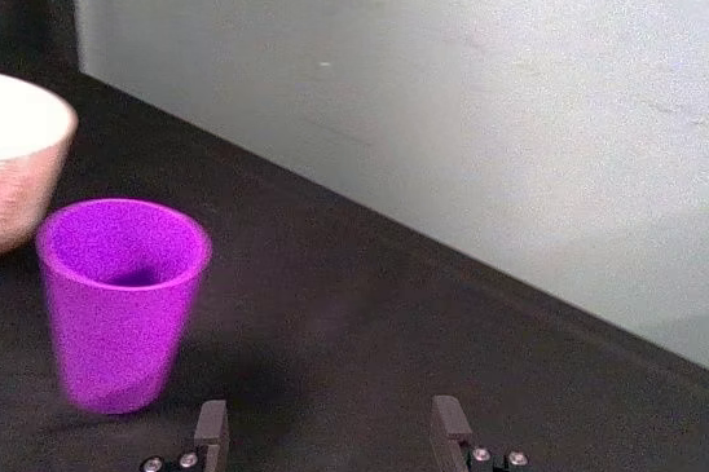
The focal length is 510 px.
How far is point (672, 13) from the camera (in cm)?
56.4
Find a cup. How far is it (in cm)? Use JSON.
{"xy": [123, 263], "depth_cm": 24.6}
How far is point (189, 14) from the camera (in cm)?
84.3
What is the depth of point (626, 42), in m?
0.592
